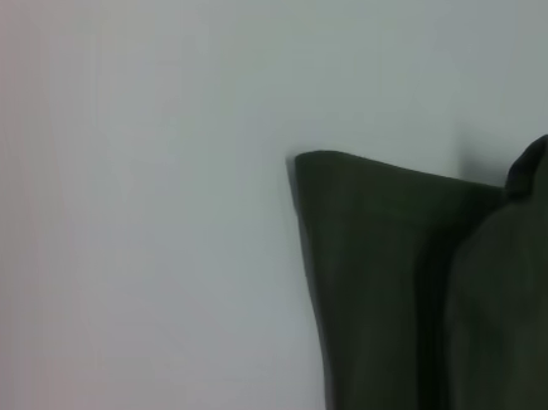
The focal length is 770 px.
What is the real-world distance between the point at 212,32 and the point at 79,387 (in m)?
0.119

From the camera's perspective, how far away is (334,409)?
0.205 m

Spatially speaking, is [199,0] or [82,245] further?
[199,0]

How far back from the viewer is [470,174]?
0.269 m

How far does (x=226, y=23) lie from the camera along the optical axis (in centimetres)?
24.9

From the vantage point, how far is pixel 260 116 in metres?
0.238

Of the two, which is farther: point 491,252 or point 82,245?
point 491,252

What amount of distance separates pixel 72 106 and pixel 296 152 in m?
0.068

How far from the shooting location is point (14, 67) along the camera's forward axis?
8.17 inches

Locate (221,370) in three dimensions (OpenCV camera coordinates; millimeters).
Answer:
(-13, 42, 195)

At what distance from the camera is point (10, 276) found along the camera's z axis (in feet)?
0.601

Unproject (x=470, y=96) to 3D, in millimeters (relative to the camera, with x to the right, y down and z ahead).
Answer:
(74, -41, 288)

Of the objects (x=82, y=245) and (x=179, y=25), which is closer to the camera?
(x=82, y=245)

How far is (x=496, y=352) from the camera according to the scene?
23.1 centimetres

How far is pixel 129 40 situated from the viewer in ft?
0.748

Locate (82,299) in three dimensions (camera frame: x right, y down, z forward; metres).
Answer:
(-0.046, 0.023, 0.188)

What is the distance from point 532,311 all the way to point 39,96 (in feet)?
0.525

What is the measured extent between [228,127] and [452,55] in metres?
0.110

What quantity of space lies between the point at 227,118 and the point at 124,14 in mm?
44

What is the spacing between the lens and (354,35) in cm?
27.4

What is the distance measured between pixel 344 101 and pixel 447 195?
47 mm
